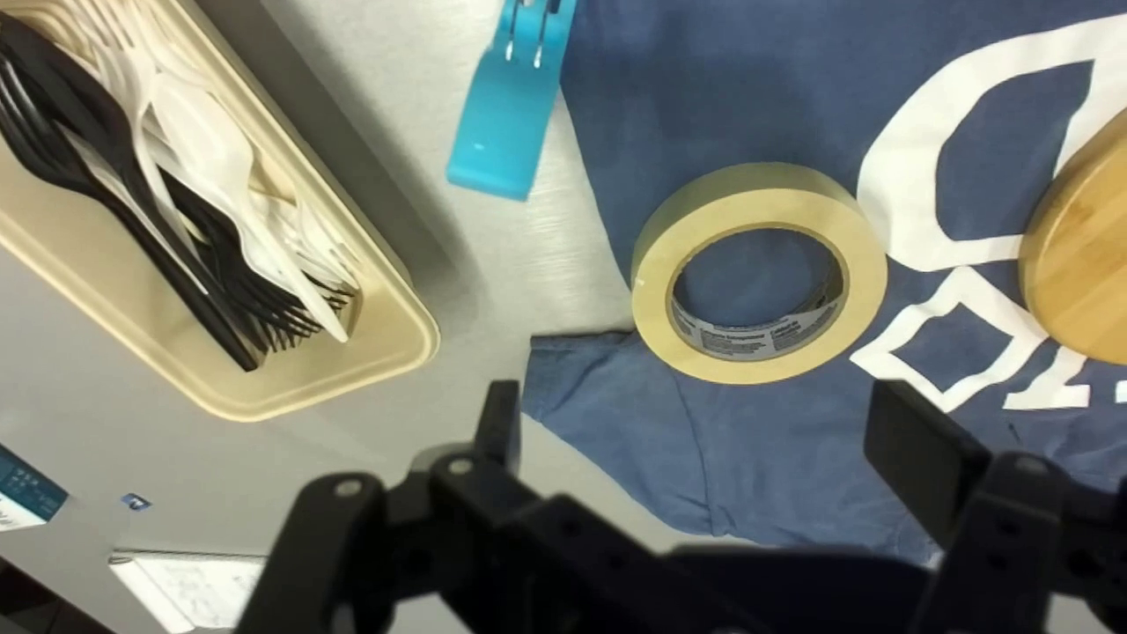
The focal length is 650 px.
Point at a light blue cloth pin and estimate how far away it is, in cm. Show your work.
Position in the image: (495, 157)
Edge pixels: (472, 80), (553, 102)
Apparent size = √((553 - 472)² + (102 - 80)²) = 84 px
Actual size ≈ 2.2 cm
Distance = focal length · actual size / apparent size = 650 · 2.2 / 84 = 17.0 cm
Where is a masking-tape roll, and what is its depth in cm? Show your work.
Position in the image: (753, 196)
Edge pixels: (631, 278), (886, 269)
Apparent size = √((886 - 631)² + (278 - 269)²) = 255 px
Actual size ≈ 11.2 cm
Distance = focal length · actual size / apparent size = 650 · 11.2 / 255 = 28.5 cm
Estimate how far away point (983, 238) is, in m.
0.294
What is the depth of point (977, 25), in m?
0.237
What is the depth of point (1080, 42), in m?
0.237
